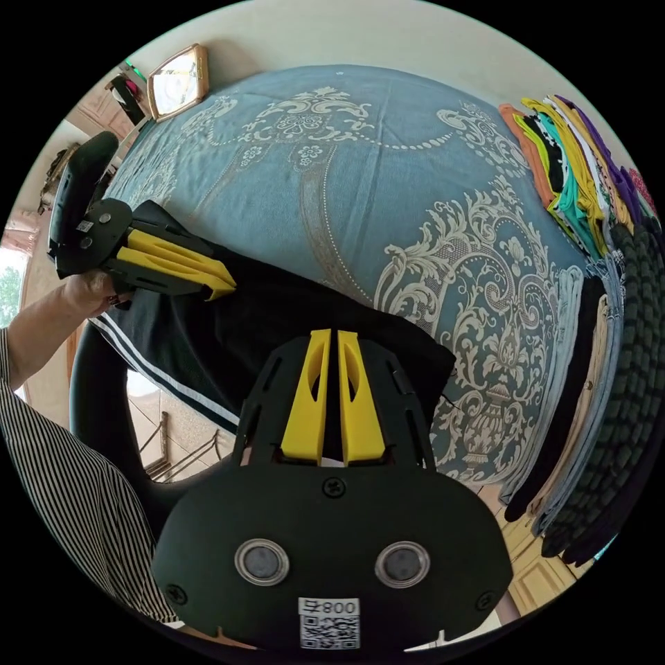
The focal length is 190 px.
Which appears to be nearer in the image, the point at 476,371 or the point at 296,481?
the point at 296,481

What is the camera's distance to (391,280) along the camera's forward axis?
23.6 cm

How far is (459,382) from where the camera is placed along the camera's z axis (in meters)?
0.221

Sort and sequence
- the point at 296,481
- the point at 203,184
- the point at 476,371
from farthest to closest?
1. the point at 203,184
2. the point at 476,371
3. the point at 296,481

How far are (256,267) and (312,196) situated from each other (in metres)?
0.140

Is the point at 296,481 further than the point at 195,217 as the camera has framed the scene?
No

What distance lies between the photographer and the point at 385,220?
0.789 ft

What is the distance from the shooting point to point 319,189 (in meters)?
0.250

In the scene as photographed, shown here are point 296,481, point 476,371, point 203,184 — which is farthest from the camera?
point 203,184

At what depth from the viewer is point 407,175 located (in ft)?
0.790

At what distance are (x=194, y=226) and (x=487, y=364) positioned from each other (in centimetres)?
53.1

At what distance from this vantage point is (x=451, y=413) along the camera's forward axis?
21.9 cm

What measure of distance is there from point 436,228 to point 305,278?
0.202 metres

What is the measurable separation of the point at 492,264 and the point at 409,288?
15.2 centimetres

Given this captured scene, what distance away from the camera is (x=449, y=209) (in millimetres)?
233

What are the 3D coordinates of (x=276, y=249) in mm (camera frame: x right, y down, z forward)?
(-82, -124, 250)

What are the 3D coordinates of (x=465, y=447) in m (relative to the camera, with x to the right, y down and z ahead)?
(0.186, 0.155, 0.215)

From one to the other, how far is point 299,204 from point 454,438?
0.404m

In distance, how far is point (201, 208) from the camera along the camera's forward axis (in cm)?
27.0

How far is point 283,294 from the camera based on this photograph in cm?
23.9

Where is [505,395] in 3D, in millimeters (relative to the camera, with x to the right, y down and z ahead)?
(252, 84, 215)

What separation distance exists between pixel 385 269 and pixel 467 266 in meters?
0.124

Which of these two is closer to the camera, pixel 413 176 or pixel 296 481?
pixel 296 481
